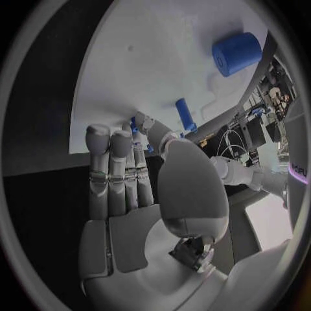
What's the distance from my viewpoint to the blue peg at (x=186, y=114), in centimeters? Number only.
11.1

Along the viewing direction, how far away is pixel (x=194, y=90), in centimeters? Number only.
11.7

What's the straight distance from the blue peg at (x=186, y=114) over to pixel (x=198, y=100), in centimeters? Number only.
7.2

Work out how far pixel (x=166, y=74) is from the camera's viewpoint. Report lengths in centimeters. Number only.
7.9

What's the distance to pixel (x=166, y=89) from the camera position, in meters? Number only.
0.099

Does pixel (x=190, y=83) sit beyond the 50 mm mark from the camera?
yep

